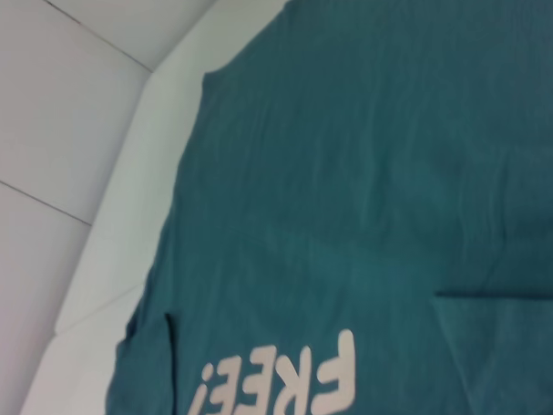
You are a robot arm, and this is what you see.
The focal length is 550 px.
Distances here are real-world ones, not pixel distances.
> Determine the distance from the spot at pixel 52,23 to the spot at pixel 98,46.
About 96 millimetres.
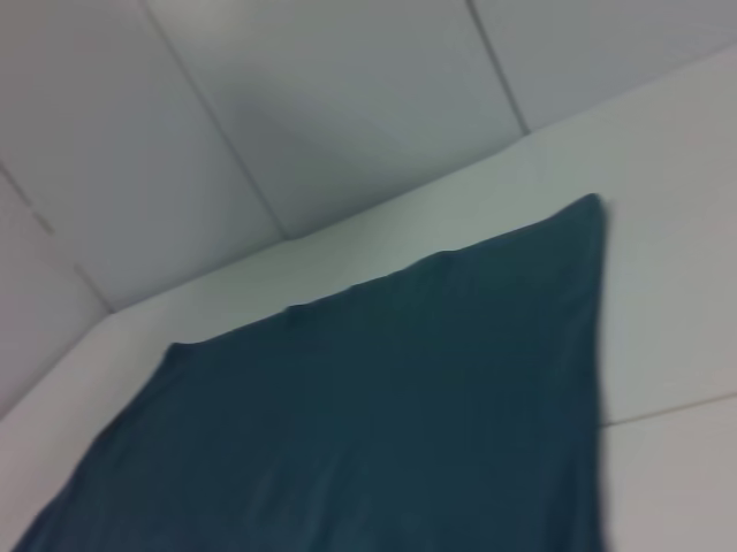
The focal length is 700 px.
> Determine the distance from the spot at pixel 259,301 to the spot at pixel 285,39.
About 358 millimetres.
